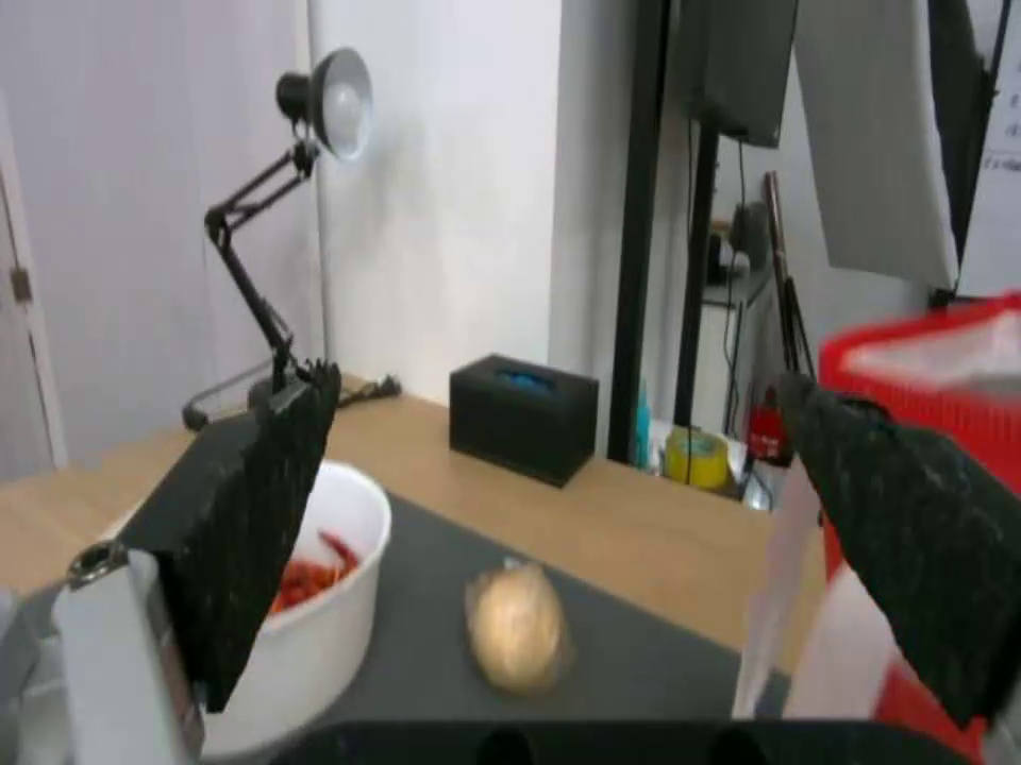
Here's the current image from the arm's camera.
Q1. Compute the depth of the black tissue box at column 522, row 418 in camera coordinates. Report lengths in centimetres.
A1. 74.4

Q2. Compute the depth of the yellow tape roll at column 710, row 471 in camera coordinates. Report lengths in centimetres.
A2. 101.2

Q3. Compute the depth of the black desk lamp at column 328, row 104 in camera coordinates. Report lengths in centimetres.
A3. 74.8

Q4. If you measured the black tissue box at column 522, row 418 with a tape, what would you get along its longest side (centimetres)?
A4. 22.6

